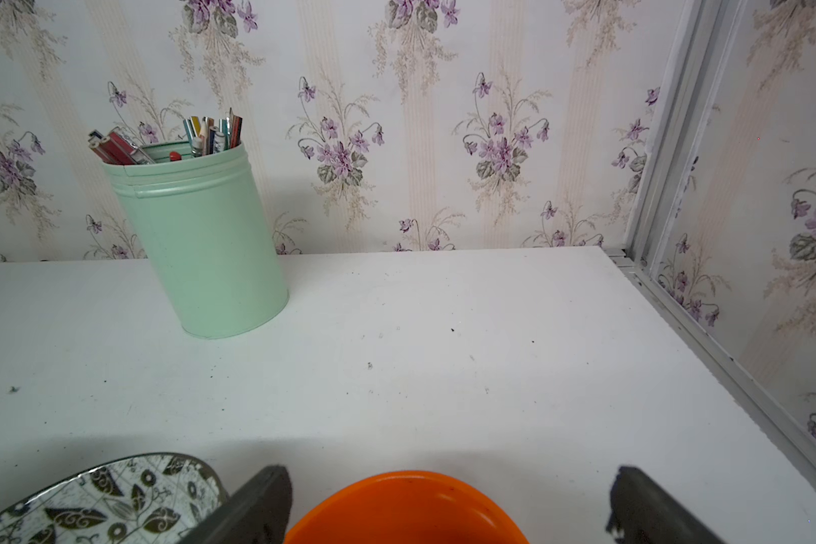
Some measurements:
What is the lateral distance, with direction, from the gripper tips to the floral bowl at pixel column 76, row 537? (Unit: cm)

About 16.9cm to the left, I think.

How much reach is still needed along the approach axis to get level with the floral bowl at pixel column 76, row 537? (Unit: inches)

1.1in more.

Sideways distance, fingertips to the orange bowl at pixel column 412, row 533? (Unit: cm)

It's 1.5cm to the left.

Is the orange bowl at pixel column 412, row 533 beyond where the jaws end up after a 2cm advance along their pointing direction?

yes

